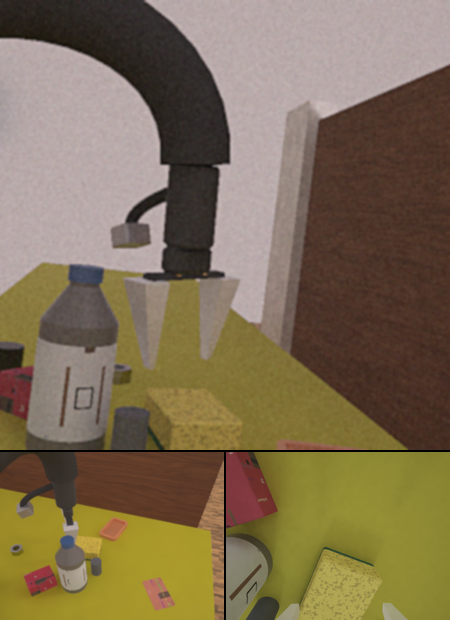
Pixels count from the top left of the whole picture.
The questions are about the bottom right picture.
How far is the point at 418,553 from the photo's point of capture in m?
0.187

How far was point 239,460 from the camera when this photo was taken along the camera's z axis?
11.6 cm

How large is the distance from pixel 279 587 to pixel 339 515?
11.5 cm

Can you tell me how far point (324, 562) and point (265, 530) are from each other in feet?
0.252

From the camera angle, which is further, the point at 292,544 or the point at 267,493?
the point at 292,544

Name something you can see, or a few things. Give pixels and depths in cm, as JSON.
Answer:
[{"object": "box", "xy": [246, 490], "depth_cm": 12.2}, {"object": "sponge", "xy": [339, 588], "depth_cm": 15.3}]

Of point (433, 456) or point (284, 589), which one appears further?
point (284, 589)

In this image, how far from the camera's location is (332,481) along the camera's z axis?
0.519 ft

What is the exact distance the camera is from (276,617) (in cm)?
20.3

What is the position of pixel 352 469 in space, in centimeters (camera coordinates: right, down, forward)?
(1.5, -6.7, 15.6)

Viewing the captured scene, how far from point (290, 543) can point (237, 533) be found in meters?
0.056

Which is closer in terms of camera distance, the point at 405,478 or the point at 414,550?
the point at 405,478

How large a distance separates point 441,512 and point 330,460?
0.443ft

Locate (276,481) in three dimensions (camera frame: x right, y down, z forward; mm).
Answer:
(-62, -55, 155)

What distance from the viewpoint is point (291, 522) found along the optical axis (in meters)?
0.168

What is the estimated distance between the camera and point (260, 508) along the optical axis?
0.416 ft

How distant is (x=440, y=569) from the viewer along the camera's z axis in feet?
0.640

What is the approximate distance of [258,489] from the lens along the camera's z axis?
0.436 feet
